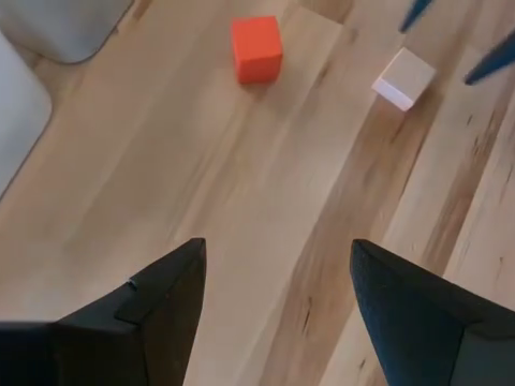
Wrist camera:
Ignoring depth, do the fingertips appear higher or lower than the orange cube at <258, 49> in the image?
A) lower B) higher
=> A)
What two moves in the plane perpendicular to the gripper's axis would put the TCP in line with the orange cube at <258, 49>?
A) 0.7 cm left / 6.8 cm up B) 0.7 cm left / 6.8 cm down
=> A)
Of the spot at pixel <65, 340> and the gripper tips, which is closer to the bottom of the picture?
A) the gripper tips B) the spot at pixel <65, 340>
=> B)
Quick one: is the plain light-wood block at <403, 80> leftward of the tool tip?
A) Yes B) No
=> B)
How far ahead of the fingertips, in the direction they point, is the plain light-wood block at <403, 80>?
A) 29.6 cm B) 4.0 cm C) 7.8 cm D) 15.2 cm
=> D)
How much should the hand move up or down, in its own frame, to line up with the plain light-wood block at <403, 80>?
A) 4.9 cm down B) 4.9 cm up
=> B)
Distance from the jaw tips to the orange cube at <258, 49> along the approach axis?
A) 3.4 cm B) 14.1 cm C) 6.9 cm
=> B)
